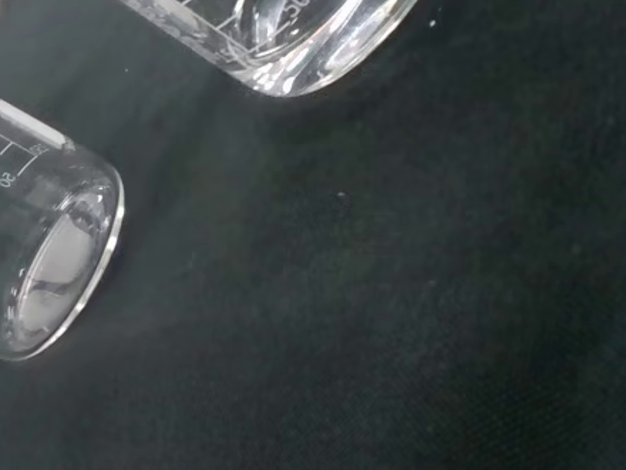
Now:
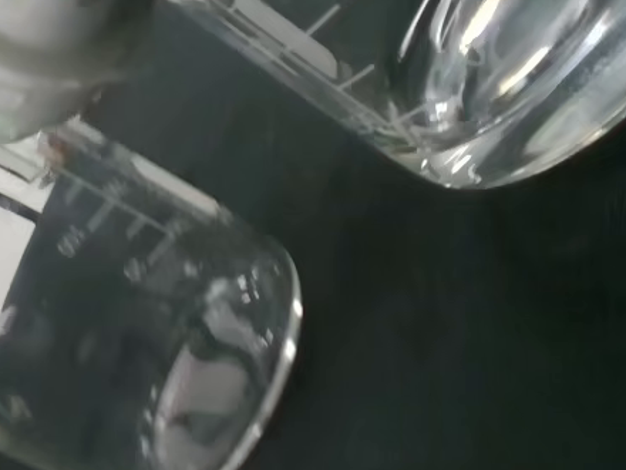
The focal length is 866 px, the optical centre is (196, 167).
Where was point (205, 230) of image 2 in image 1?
[59, 153]
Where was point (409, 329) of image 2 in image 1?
[184, 236]
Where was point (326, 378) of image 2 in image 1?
[134, 266]
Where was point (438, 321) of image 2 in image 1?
[200, 232]
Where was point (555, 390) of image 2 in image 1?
[245, 282]
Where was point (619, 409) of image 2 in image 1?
[269, 296]
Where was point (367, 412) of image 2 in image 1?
[153, 291]
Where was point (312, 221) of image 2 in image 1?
[144, 146]
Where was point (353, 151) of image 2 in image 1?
[176, 94]
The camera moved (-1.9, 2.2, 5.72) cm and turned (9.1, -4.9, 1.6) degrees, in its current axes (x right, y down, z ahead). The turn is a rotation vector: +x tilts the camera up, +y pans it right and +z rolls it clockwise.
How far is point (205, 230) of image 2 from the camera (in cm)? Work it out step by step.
Match in image 1: (59, 153)
Lens distortion: small
With the camera's turn undone = (59, 153) rotated by (-9.1, 4.9, -1.6) degrees = (135, 294)
Parallax in x = 135 - 205 = -70 px
Pixels from centre = 135 - 196 = -61 px
Depth = (focal length · move right - pixels from centre · move ahead) / parallax = (866 · (-1.9) - (-61) · 5.72) / (-70) = (-1645.4 - (-348.92)) / (-70) = -1296.48 / (-70) = 18.5 cm
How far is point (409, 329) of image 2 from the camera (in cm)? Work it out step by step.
Match in image 1: (184, 236)
Lens distortion: small
With the camera's turn undone = (184, 236) rotated by (-9.1, 4.9, -1.6) degrees = (263, 377)
Parallax in x = 263 - 409 = -146 px
Pixels from centre = 263 - 196 = 67 px
Depth = (focal length · move right - pixels from centre · move ahead) / parallax = (866 · (-1.9) - 67 · 5.72) / (-146) = (-1645.4 - 383.24) / (-146) = -2028.64 / (-146) = 13.9 cm
